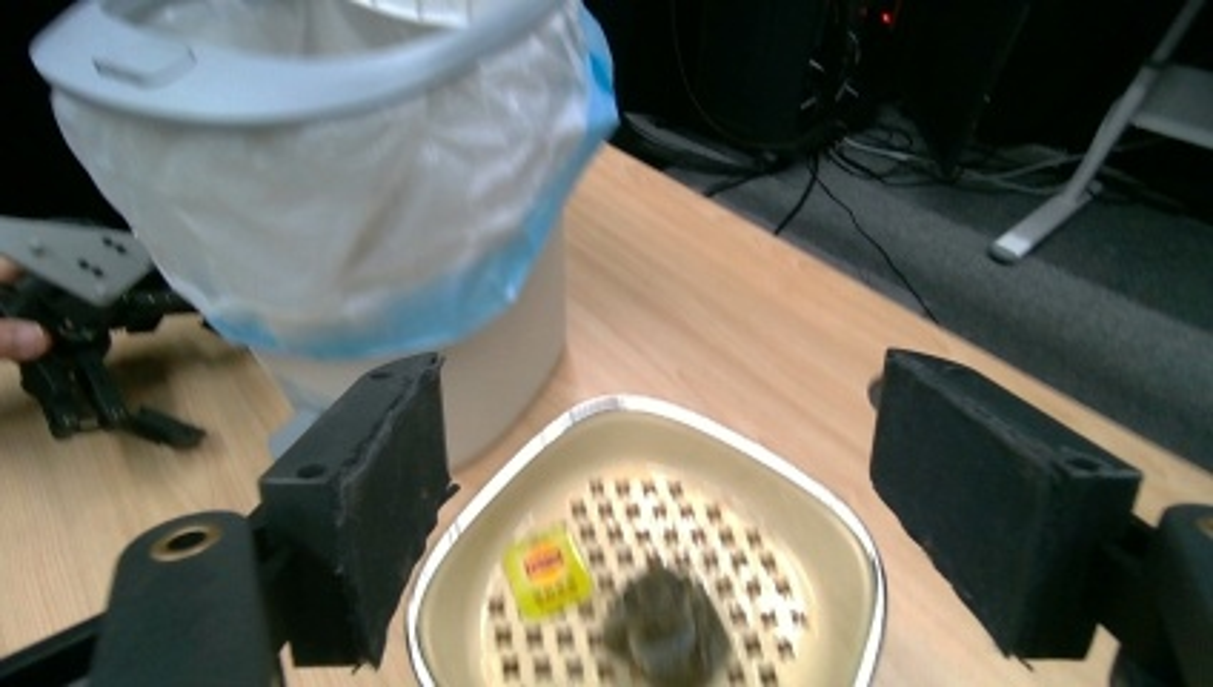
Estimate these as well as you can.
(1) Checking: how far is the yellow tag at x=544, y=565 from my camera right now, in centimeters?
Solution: 23.7 cm
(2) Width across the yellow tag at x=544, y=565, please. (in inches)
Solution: 1.1 in
